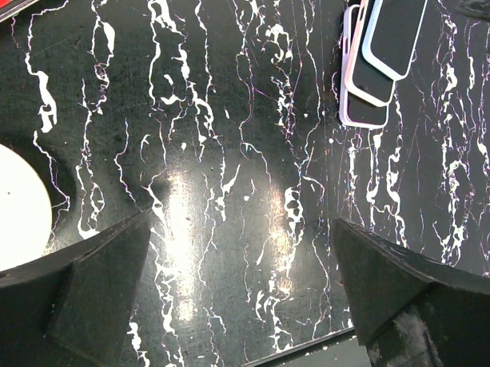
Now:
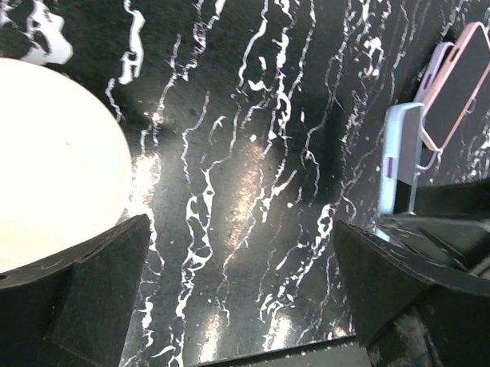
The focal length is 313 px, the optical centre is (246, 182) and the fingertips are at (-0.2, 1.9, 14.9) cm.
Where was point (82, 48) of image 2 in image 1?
[1, 113]
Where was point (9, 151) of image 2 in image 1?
out of view
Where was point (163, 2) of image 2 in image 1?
[60, 58]
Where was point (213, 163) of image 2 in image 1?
[152, 177]
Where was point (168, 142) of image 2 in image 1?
[102, 170]
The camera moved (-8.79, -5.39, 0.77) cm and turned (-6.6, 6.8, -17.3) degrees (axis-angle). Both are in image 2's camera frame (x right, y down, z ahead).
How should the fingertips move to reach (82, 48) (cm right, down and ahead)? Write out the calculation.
In image 1: (1, 113)
Lens distortion: small
With the camera's turn undone = (1, 113) rotated by (6.6, -6.8, 17.3) degrees = (-36, -24)
Shift in x = -36 - 82 = -118 px
Pixels from centre = -36 - 246 = -282 px
Depth = (focal length * move right - pixels from centre * move ahead) / shift = (313 * (-8.79) - (-282) * 0.77) / (-118) = (-2751.27 - (-217.14)) / (-118) = -2534.13 / (-118) = 21.5 cm
Right of the camera ~ -11.5 cm
Down from the camera ~ -9.3 cm
Offset = (right, down, depth) - fingertips = (-11.5, -9.3, 21.5) - (-0.2, 1.9, 14.9) = (-11.3, -11.2, 6.6) cm
If I closed now, would that point be between the fingertips? no
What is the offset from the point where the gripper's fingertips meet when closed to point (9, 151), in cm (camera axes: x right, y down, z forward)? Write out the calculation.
In image 1: out of view, so can't triangulate
Estimated depth ~ 20.3 cm
Right of the camera ~ -15.6 cm
Down from the camera ~ -2.1 cm
Offset = (right, down, depth) - fingertips = (-15.6, -2.1, 20.3) - (-0.2, 1.9, 14.9) = (-15.4, -4.0, 5.4) cm
If I closed now, would that point be between the fingertips? no
